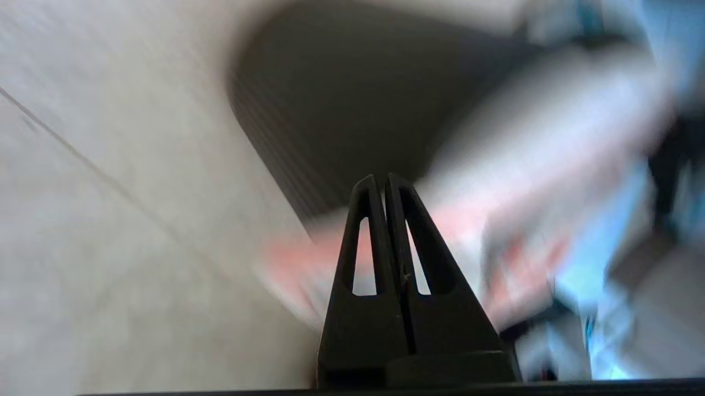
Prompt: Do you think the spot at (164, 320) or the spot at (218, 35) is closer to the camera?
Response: the spot at (218, 35)

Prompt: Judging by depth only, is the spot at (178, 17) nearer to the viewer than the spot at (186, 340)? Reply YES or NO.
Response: YES

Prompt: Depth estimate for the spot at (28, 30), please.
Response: 29.9 centimetres

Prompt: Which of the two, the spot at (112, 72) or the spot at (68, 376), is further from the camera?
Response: the spot at (68, 376)

